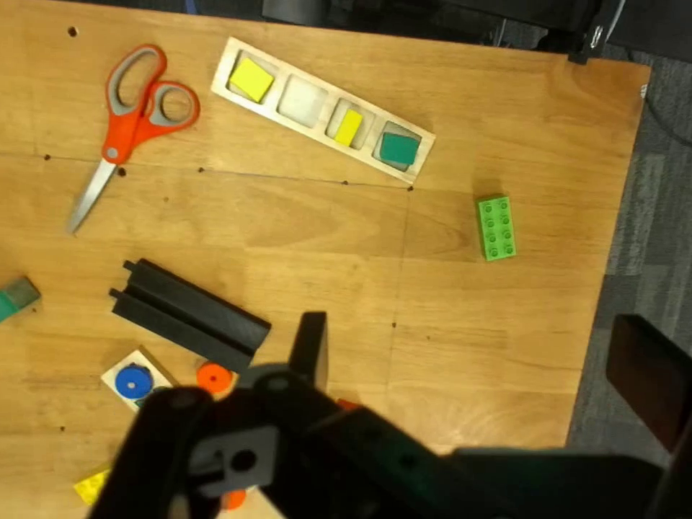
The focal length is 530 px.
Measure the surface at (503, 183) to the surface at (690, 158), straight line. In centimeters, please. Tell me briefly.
approx 116.4 centimeters
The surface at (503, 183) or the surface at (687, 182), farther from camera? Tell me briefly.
The surface at (687, 182), I'd say.
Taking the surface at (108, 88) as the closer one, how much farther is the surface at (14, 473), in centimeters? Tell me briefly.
The gap is 12.2 centimeters.
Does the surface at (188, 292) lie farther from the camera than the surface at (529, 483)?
yep
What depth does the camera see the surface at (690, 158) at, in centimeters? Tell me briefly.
I'd say 139.3 centimeters.
